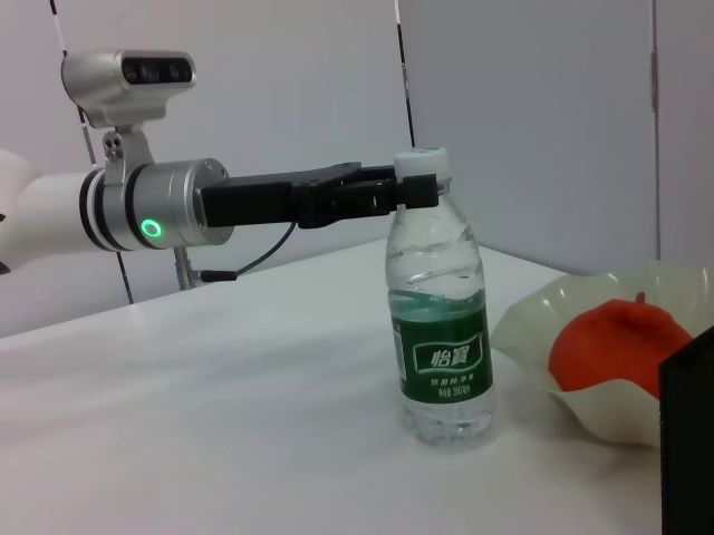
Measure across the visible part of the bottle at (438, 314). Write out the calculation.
Real size ≈ 18.0 cm
Endpoints: (423, 150), (451, 446)
Apparent size = √((451 − 423)² + (446 − 150)²) = 297 px
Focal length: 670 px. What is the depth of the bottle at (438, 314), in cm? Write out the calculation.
Distance = focal length × real size ÷ apparent size = 670 × 18.0 ÷ 297 = 40.6 cm
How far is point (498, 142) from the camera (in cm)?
75.9
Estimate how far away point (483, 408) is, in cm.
41.4
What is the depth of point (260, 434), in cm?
48.0
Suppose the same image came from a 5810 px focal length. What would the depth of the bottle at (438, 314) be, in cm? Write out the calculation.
Distance = focal length × real size ÷ apparent size = 5810 × 18.0 ÷ 297 = 352.1 cm
